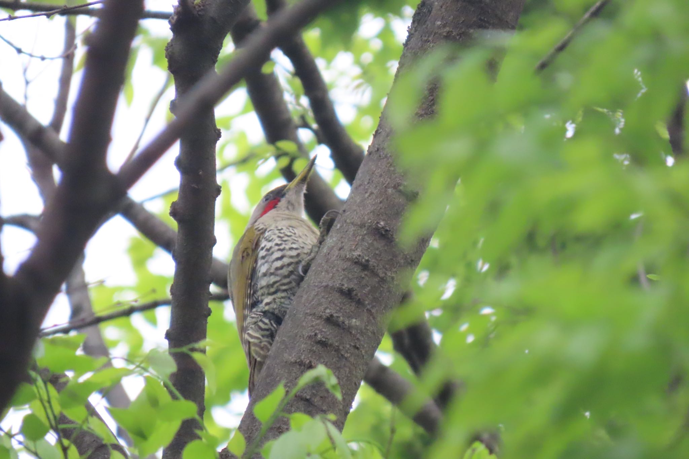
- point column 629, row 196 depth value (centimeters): 58
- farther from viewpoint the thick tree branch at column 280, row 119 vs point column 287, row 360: thick tree branch at column 280, row 119
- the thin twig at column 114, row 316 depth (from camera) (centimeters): 103
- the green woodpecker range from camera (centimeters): 118
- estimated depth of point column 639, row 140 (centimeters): 61
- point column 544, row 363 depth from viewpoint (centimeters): 58
